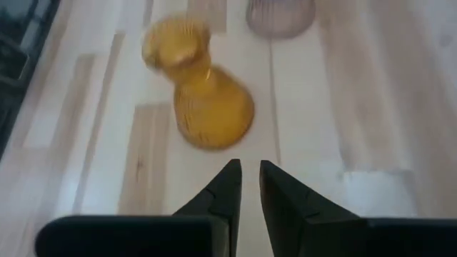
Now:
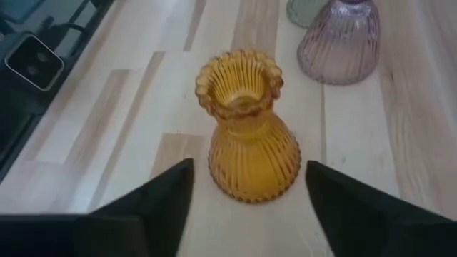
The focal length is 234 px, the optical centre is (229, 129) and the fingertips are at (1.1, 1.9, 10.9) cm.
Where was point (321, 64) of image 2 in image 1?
[268, 23]
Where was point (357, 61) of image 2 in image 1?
[298, 14]
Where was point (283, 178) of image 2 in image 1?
[238, 126]
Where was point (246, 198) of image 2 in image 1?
[211, 145]
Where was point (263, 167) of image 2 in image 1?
[219, 117]
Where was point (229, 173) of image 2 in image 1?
[191, 125]
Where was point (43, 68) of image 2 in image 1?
[9, 63]
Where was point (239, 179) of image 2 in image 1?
[201, 129]
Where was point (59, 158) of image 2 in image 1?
[45, 143]
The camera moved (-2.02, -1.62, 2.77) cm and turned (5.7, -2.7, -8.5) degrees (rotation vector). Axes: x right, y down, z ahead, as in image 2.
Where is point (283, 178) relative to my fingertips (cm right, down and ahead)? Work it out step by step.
In image 1: (238, 126)
Lens distortion: small
Without the rotation = (238, 126) rotated by (-5.7, 2.7, 8.5) degrees = (248, 151)
Parallax in x = 248 - 283 = -35 px
Pixels from centre = 248 - 229 = 19 px
Depth = (focal length · move right - pixels from centre · move ahead) / parallax = (234 · (-2.02) - 19 · 2.77) / (-35) = (-472.68 - 52.63) / (-35) = -525.31 / (-35) = 15.0 cm
Right of the camera = (x - centre x) · depth / focal length = (283 - 229) · 15.0 / 234 = 3.5 cm
Down from the camera = (y - centre y) · depth / focal length = (178 - 129) · 15.0 / 234 = 3.1 cm
Offset = (right, down, depth) - fingertips = (3.5, 3.1, 15.0) - (1.1, 1.9, 10.9) = (2.4, 1.2, 4.1) cm
Would closing now pinch that exact spot? no
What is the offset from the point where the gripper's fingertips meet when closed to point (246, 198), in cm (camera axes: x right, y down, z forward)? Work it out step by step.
In image 1: (211, 145)
Lens distortion: small
Without the rotation = (211, 145) rotated by (-5.7, 2.7, 8.5) degrees = (218, 166)
Parallax in y = 166 - 198 = -32 px
Pixels from centre = 166 - 129 = 37 px
Depth = (focal length · move down - pixels from centre · move ahead) / parallax = (234 · (-1.62) - 37 · 2.77) / (-32) = (-379.08 - 102.49) / (-32) = -481.57 / (-32) = 15.0 cm
Right of the camera = (x - centre x) · depth / focal length = (246 - 229) · 15.0 / 234 = 1.1 cm
Down from the camera = (y - centre y) · depth / focal length = (198 - 129) · 15.0 / 234 = 4.4 cm
Offset = (right, down, depth) - fingertips = (1.1, 4.4, 15.0) - (1.1, 1.9, 10.9) = (0.0, 2.5, 4.1) cm
Would closing now pinch that exact spot? no
